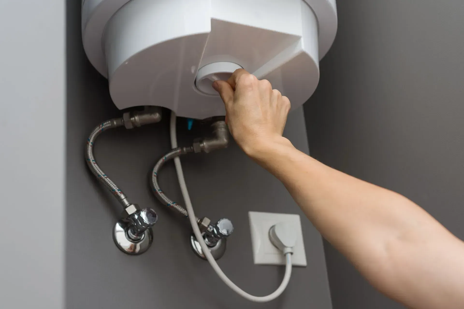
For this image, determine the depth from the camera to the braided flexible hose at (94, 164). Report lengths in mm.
901 mm
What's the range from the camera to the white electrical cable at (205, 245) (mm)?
925 mm
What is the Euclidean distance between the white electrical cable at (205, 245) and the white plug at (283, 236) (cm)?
16 cm
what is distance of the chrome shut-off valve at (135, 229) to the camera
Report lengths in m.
0.90 m
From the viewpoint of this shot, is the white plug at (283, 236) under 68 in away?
Yes
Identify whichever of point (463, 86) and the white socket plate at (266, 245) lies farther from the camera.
The white socket plate at (266, 245)
